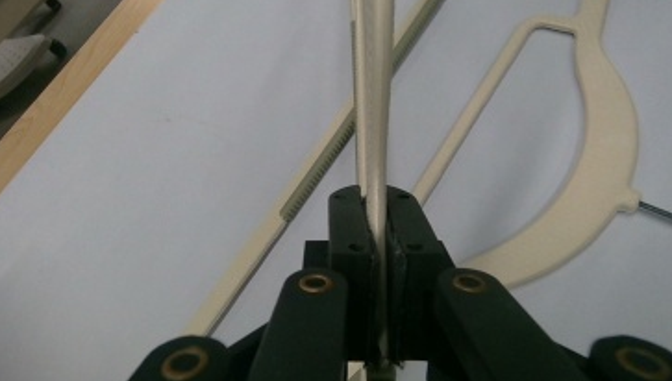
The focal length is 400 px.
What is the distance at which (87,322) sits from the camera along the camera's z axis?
0.21 meters

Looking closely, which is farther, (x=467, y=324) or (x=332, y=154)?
(x=332, y=154)

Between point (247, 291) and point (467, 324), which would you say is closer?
point (467, 324)

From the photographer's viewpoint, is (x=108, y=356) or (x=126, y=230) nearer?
(x=108, y=356)

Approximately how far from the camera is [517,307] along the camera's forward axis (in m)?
0.07

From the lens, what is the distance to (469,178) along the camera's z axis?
0.18 m

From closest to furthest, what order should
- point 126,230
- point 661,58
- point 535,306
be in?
1. point 535,306
2. point 661,58
3. point 126,230

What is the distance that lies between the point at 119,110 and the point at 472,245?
24.8cm

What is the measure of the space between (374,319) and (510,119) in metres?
0.13

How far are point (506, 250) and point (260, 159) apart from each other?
0.13m

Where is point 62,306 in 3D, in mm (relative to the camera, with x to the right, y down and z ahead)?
(-154, 65, 219)

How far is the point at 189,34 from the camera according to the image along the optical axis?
28.6 centimetres

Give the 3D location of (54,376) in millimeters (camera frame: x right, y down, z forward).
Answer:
(-146, 96, 201)

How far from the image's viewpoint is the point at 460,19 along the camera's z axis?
0.700ft

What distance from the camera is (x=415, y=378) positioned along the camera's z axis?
14.4 cm

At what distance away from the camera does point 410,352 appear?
0.268 ft

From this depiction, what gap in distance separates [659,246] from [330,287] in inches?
5.36

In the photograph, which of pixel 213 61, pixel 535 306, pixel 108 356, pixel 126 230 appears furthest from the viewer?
pixel 213 61

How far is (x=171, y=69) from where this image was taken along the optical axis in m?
0.28

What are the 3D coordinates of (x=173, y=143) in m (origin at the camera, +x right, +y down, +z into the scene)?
(-0.100, -0.029, 0.245)

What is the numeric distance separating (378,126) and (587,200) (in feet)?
0.36

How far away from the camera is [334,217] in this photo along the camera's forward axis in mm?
93

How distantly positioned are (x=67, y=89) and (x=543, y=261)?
0.38 m
